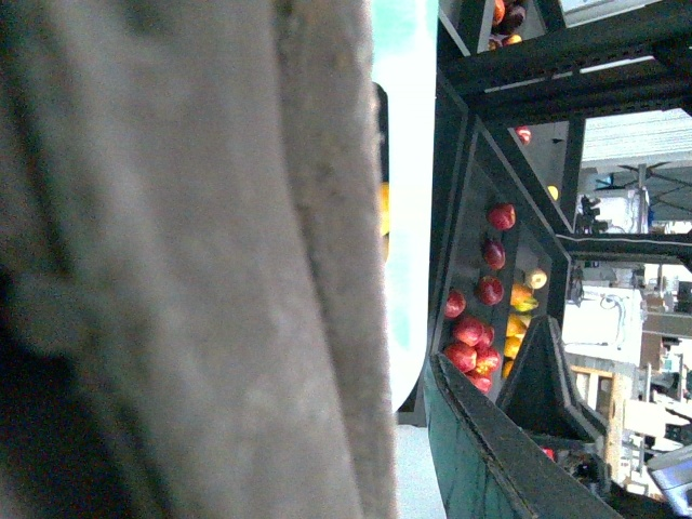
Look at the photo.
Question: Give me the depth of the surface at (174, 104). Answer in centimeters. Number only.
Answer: 6

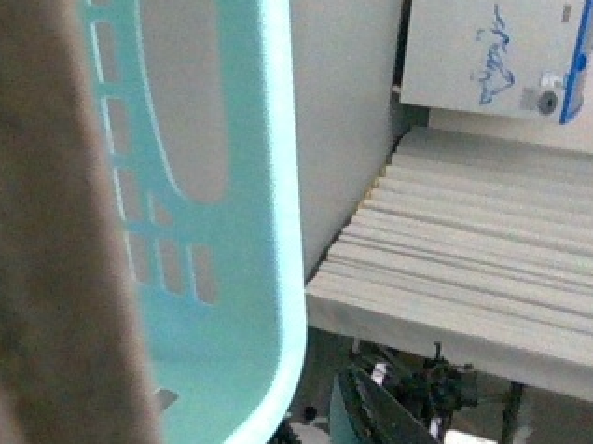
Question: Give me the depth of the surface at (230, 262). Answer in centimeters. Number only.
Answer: 28

